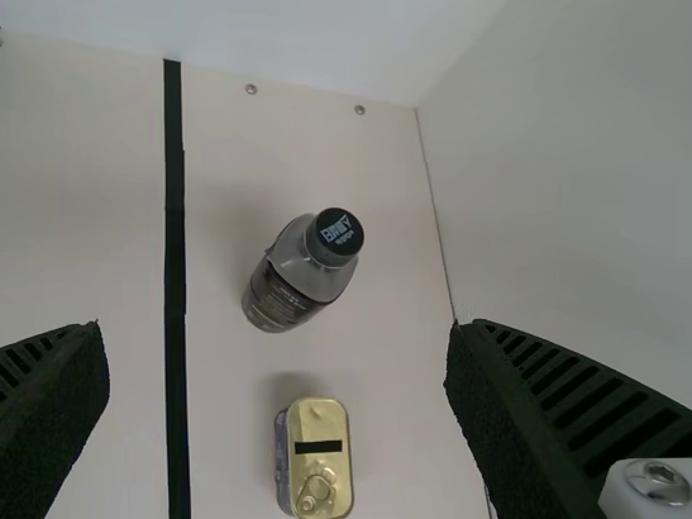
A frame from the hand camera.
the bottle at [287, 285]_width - 6.5 cm
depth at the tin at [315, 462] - 41.6 cm
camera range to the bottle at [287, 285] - 38.2 cm
